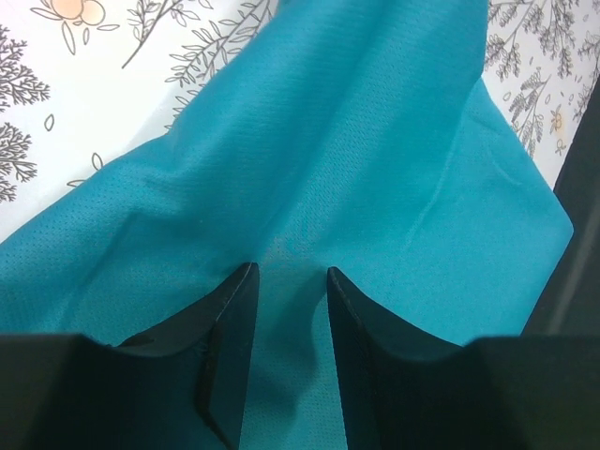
Report the distance the teal fabric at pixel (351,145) lies ahead of the fingertips along the gripper's heading.

1.3 inches.

Does the hand's line of travel pass the teal fabric at a distance of 1 inch or less?

No.

